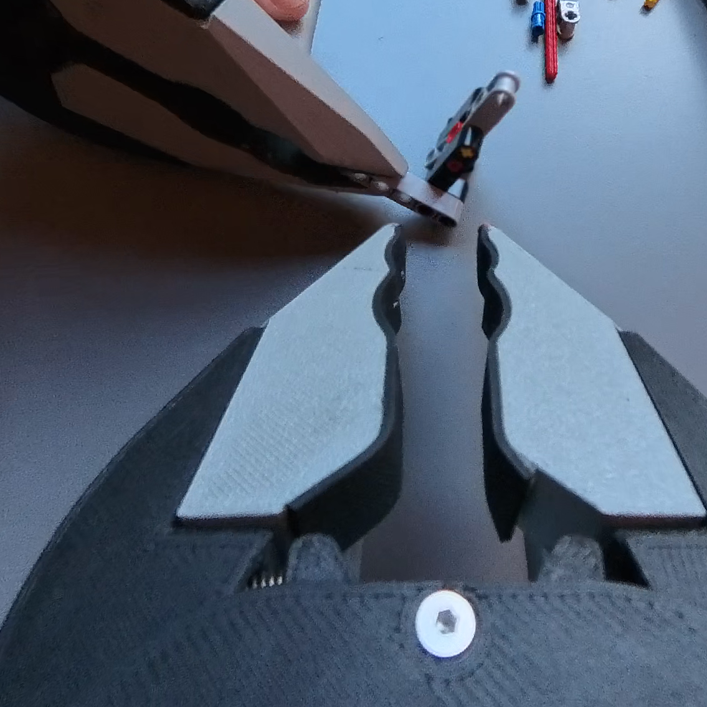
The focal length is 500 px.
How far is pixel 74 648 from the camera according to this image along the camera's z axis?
6.3 centimetres

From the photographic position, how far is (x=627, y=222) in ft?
0.51

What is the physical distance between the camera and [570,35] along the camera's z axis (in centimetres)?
17.0

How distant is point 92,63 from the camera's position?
14.1 centimetres

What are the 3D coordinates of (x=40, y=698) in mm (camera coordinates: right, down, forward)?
(-28, 31, 60)

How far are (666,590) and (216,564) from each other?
0.169 ft

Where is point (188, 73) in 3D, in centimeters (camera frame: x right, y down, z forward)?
(-4.1, -7.4, 12.9)

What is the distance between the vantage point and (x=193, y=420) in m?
0.08

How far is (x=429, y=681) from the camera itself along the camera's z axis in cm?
5.0

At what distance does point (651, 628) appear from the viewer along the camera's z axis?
5.0 cm

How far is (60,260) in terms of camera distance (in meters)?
0.18

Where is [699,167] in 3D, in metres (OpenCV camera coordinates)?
(0.128, -0.069, 0.156)

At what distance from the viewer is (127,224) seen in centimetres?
17.9
